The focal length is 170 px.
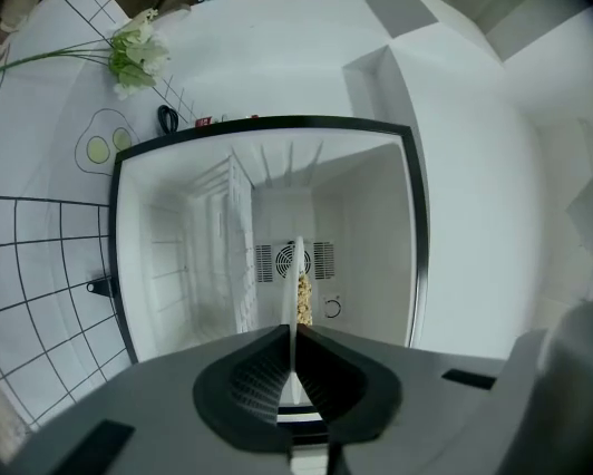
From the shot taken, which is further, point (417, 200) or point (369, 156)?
point (369, 156)

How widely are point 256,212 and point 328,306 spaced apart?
0.912 feet

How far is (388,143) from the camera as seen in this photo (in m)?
0.200

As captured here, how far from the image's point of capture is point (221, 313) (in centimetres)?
36.0

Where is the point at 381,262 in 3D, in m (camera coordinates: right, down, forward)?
(0.132, 0.038, 0.244)

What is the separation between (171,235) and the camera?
0.932 feet

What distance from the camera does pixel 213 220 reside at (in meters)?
0.363

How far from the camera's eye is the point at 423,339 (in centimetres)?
44.6

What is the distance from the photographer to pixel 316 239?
0.386 metres

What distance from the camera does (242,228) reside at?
270 millimetres

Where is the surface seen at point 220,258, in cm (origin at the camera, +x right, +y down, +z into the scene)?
(-17.6, 4.7, 36.4)

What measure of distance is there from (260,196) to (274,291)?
0.723ft

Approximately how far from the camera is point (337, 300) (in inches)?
15.10

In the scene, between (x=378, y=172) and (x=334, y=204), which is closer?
(x=378, y=172)

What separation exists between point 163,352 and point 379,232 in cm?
42.2

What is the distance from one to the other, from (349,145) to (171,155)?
0.243 meters

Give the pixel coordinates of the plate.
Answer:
(292, 298)

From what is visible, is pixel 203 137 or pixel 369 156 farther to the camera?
pixel 369 156
